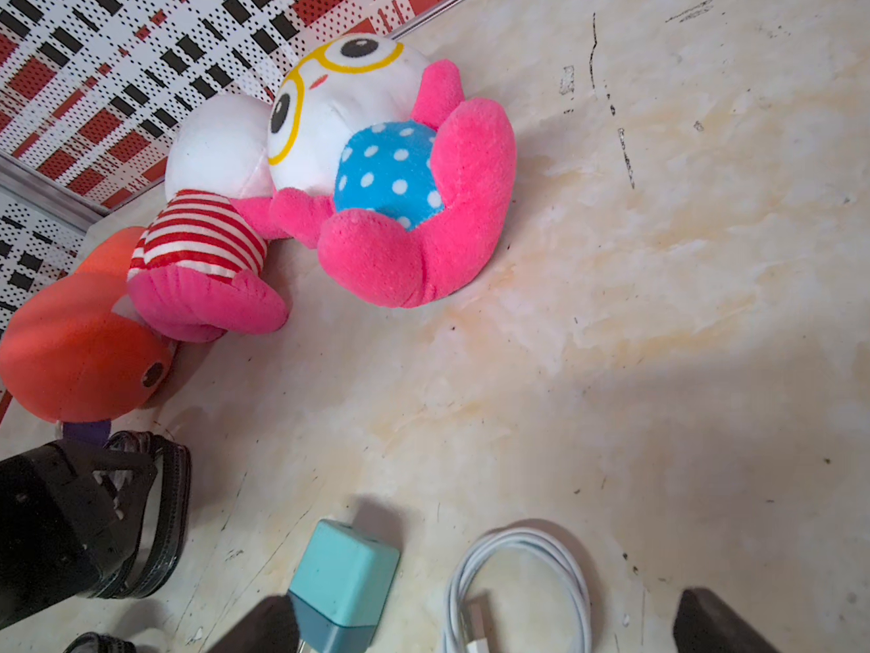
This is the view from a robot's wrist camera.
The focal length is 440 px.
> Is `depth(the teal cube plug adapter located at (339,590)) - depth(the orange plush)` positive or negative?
negative
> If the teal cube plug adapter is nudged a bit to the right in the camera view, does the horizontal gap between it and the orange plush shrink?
no
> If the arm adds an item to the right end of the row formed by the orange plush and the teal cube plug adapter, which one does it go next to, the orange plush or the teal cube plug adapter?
the teal cube plug adapter
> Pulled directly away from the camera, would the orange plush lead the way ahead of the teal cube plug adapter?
yes
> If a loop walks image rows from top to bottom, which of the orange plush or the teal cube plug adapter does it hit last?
the teal cube plug adapter
